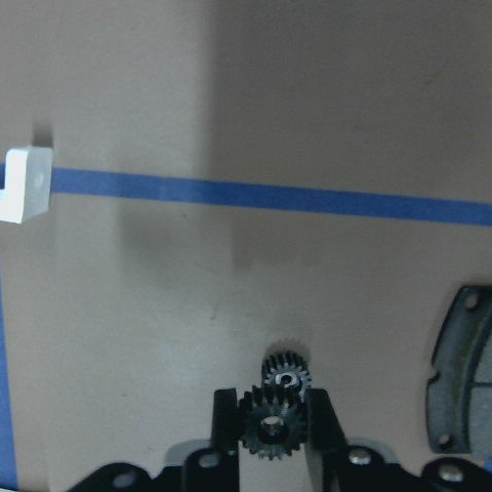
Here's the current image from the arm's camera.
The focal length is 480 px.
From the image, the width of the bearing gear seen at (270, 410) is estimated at 0.7 inches.
